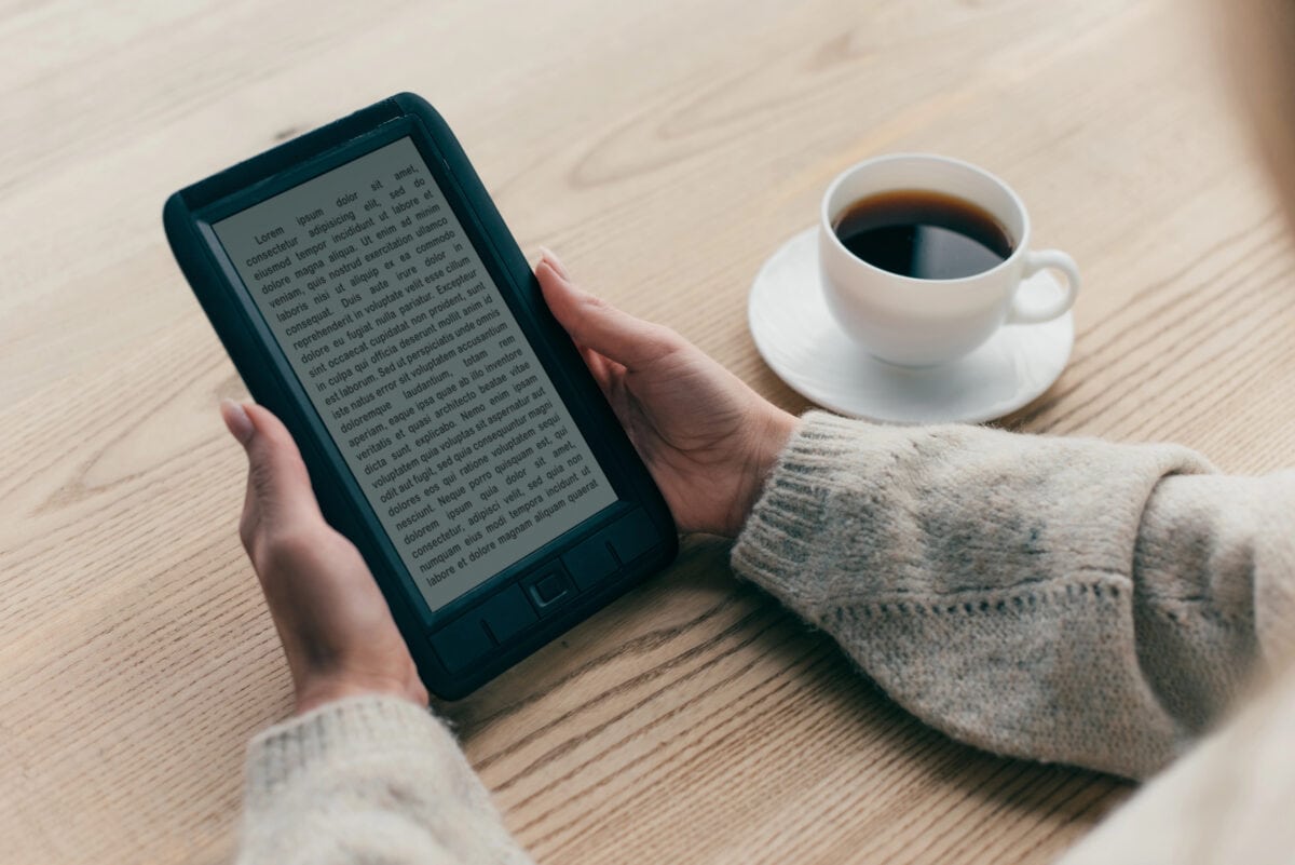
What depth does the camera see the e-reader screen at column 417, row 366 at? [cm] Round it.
Somewhere near 61cm.
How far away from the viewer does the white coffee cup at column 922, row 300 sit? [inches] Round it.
26in, roughly.
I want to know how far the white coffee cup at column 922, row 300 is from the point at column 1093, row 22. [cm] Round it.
Roughly 29cm.
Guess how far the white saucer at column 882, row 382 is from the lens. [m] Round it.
Depth: 0.70m.
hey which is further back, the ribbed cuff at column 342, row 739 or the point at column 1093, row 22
The point at column 1093, row 22 is farther.
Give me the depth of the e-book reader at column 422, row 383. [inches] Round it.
24in.
